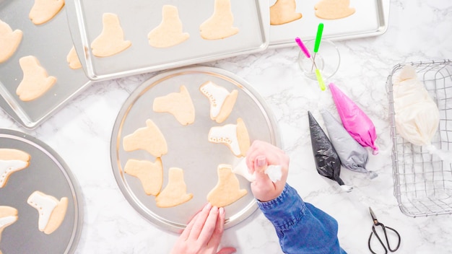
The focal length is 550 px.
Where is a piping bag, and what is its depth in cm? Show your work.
Location: (325, 154)
Edges: (307, 111), (346, 191)
Apparent size = sqrt((346 - 307)**2 + (191 - 111)**2) = 89 px
Physical size ~ 17.3 cm
Distance from the camera = focal length * physical size / apparent size = 550 * 17.3 / 89 = 106.9 cm
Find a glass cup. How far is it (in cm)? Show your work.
Location: (320, 58)
Edges: (300, 66), (339, 53)
Apparent size = sqrt((339 - 300)**2 + (66 - 53)**2) = 41 px
Physical size ~ 8.1 cm
Distance from the camera = focal length * physical size / apparent size = 550 * 8.1 / 41 = 108.7 cm
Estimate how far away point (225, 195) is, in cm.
108.7
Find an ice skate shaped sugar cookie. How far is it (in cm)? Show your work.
Location: (146, 140)
Edges: (123, 138), (165, 141)
Apparent size = sqrt((165 - 123)**2 + (141 - 138)**2) = 42 px
Physical size ~ 8.3 cm
Distance from the camera = focal length * physical size / apparent size = 550 * 8.3 / 42 = 108.7 cm
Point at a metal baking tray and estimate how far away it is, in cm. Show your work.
Location: (188, 143)
Edges: (141, 213), (235, 75)
Apparent size = sqrt((235 - 141)**2 + (213 - 75)**2) = 167 px
Physical size ~ 33.2 cm
Distance from the camera = focal length * physical size / apparent size = 550 * 33.2 / 167 = 109.3 cm
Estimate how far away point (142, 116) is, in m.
1.089
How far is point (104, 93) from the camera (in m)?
1.105
